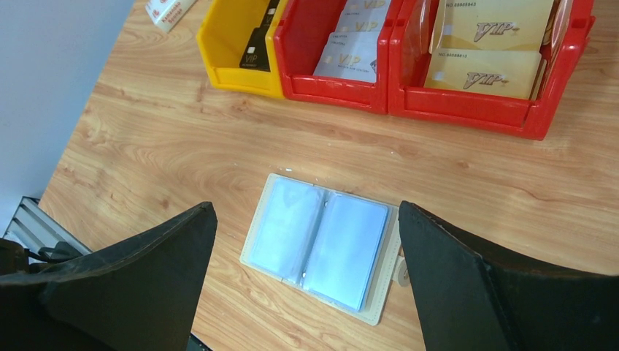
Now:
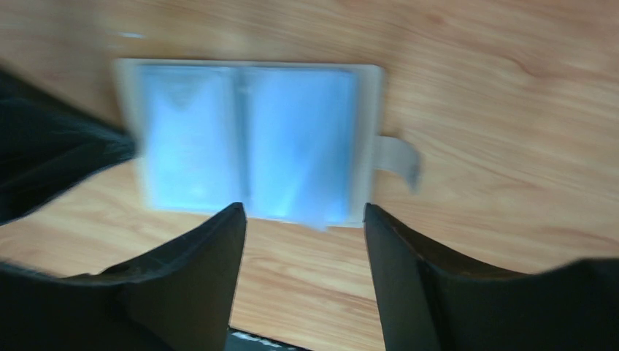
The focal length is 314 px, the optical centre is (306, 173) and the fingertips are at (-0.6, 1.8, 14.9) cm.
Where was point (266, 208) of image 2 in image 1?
[314, 284]
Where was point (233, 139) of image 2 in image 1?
[309, 233]
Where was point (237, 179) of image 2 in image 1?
[302, 259]
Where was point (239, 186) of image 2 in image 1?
[302, 264]
